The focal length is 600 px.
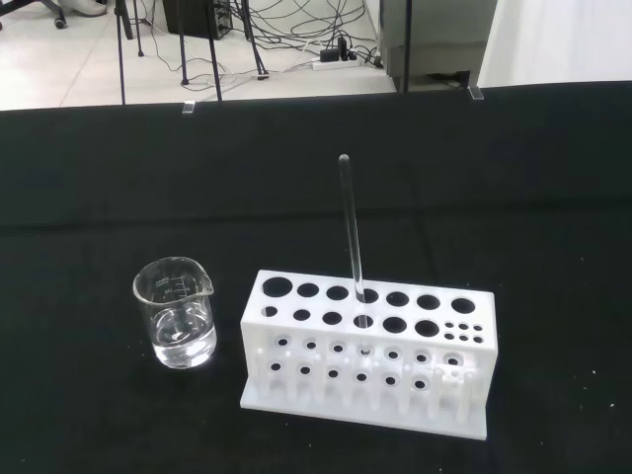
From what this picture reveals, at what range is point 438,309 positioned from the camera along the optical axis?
0.55 metres

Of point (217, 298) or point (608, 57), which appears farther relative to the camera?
point (608, 57)

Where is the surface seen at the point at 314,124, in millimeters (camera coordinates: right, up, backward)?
(-7, 185, -983)

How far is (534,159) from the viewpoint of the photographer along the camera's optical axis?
0.89 meters

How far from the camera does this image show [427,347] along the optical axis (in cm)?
52.5

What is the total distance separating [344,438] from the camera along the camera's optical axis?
55.1cm

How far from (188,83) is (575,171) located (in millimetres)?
2202

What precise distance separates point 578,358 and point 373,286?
8.83 inches

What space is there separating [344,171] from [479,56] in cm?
211.7

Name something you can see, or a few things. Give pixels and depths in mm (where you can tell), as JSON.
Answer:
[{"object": "glass rod", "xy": [353, 231]}, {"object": "white test tube rack", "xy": [369, 350], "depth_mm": 540}]

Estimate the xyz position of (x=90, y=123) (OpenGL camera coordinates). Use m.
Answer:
(-0.378, 0.189, -1.005)

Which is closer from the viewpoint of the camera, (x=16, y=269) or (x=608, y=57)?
(x=16, y=269)

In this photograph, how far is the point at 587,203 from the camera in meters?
0.80

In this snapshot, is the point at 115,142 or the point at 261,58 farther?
the point at 261,58

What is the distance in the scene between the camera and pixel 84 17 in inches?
133.72

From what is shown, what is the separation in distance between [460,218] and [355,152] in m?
0.21

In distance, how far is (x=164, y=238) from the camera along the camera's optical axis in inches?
30.55

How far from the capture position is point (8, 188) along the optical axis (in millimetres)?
873
